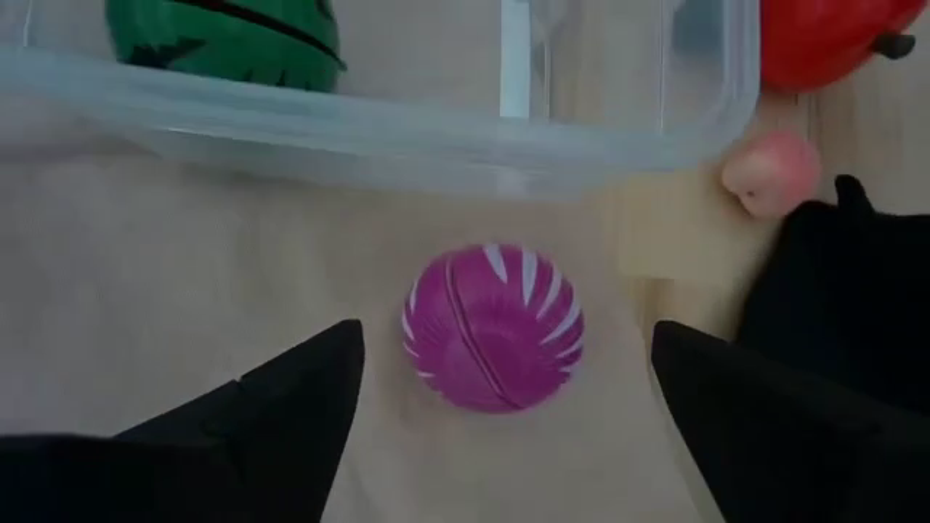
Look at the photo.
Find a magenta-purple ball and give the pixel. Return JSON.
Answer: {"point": [494, 327]}
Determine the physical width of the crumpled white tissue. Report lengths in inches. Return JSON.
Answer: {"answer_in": null}
